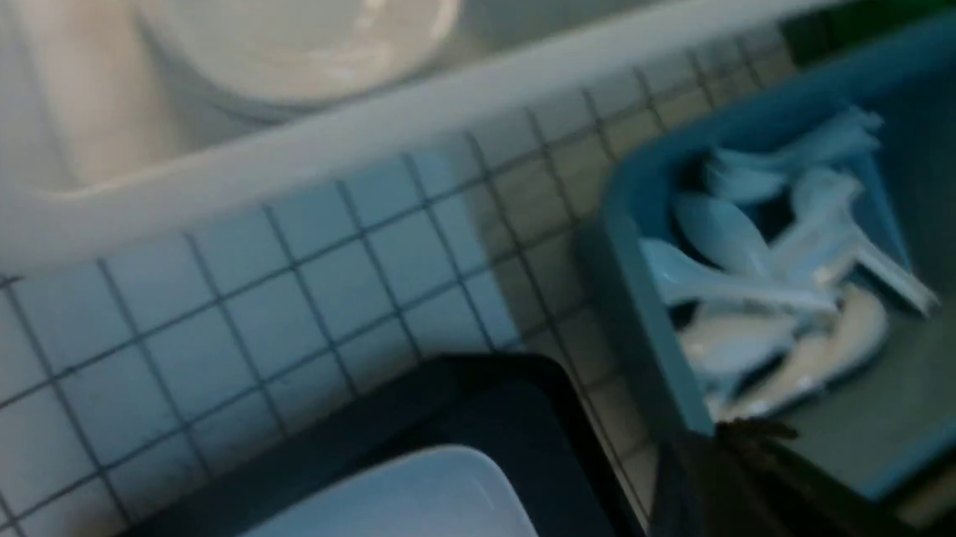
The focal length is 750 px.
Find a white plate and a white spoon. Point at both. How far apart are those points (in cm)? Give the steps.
White plate: at (294, 39), depth ~ 31.1 cm
White spoon: at (686, 281), depth ~ 42.8 cm
Difference in the image plane ~ 22.2 cm
Depth difference = 42.8 - 31.1 = 11.7 cm
Straight-line distance = sqrt(difference in the image plane**2 + depth difference**2) = sqrt(22.2**2 + 11.7**2) = 25.1 cm
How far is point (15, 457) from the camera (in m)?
0.33
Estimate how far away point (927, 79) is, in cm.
46.3
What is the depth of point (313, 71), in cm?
29.7
